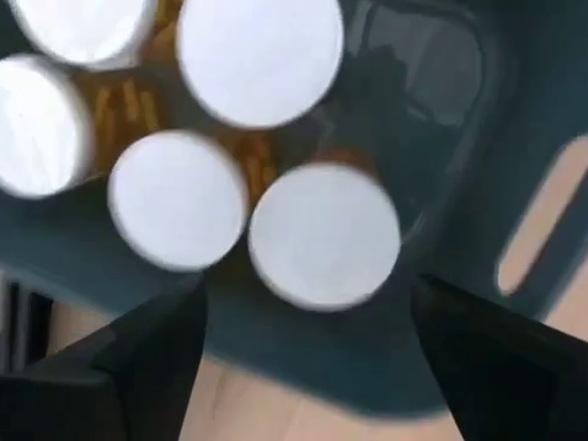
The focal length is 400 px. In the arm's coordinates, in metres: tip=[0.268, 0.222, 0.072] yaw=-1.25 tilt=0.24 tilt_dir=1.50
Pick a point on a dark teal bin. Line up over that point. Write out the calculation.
Dark teal bin: at (538, 71)
Where the gripper would land: (316, 280)
Error right in the picture ~ 0.066 m
Error up in the picture ~ 0.061 m
Picture right, in the arm's axes = (cos(yaw), sin(yaw)) = (cos(-1.25), sin(-1.25)) = (0.315, -0.949)
Picture up, in the arm's axes = (-sin(yaw), cos(yaw)) = (0.949, 0.315)
Move = error right * picture right + error up * picture up = 0.066 * (0.315, -0.949) + 0.061 * (0.949, 0.315) = (0.079, -0.043) m
Goal = tip + move = (0.268, 0.222) + (0.079, -0.043) = (0.347, 0.179) m
Distance to move = sqrt(0.079**2 + (-0.043)**2) = 0.090 m
Lined up to begin with (within 0.02 m)? 0.090 >= 0.02, so no
